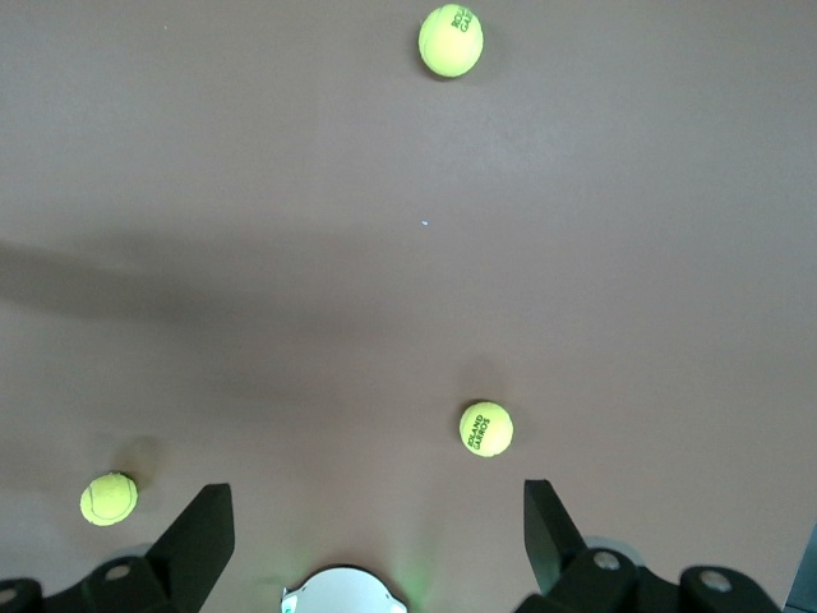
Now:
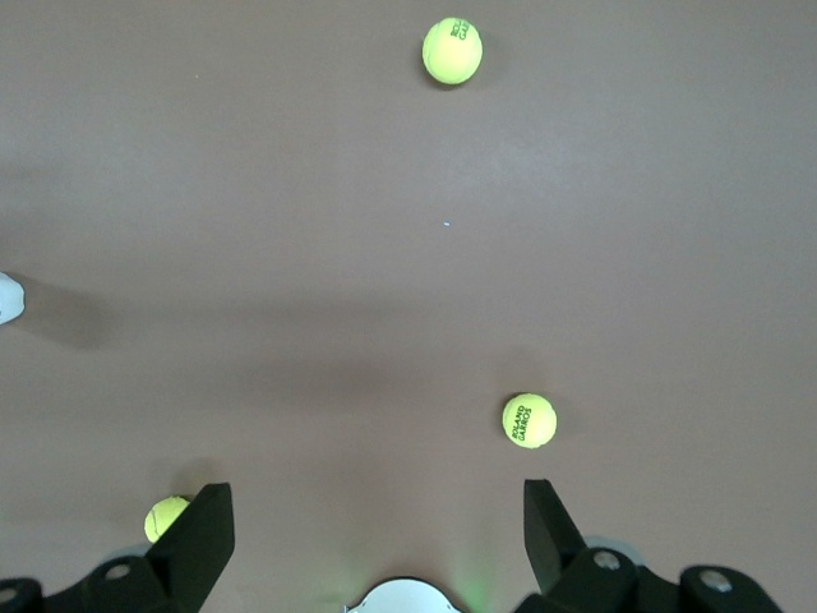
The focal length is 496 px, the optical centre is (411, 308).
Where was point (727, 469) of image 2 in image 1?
[666, 487]
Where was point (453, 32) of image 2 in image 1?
[455, 22]
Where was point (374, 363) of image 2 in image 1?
[335, 357]
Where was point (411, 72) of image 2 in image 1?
[405, 56]
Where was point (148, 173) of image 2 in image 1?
[104, 129]
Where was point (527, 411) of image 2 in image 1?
[485, 422]
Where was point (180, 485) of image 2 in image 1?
[121, 462]
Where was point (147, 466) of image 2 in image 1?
[86, 440]
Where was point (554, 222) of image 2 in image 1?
[535, 234]
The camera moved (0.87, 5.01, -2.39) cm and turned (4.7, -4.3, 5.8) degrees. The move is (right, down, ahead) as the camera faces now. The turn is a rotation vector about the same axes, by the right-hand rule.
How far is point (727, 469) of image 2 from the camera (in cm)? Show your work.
In image 1: (666, 487)
Lens distortion: small
With the camera's turn undone = (666, 487) rotated by (-4.7, 4.3, -5.8) degrees = (745, 513)
Disparity in y = 513 - 469 = 44 px
Pixels from centre = 513 - 308 = 205 px
Depth = (focal length * move down - pixels from centre * move ahead) / disparity = (496 * 5.01 - 205 * (-2.39)) / 44 = (2484.96 - (-489.95)) / 44 = 2974.91 / 44 = 67.6 cm
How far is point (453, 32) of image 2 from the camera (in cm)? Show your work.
In image 1: (455, 22)
Lens distortion: small
With the camera's turn undone = (455, 22) rotated by (-4.7, 4.3, -5.8) degrees = (464, 67)
Disparity in y = 67 - 32 = 35 px
Pixels from centre = 67 - 308 = -241 px
Depth = (focal length * move down - pixels from centre * move ahead) / disparity = (496 * 5.01 - (-241) * (-2.39)) / 35 = (2484.96 - 575.99) / 35 = 1908.97 / 35 = 54.5 cm
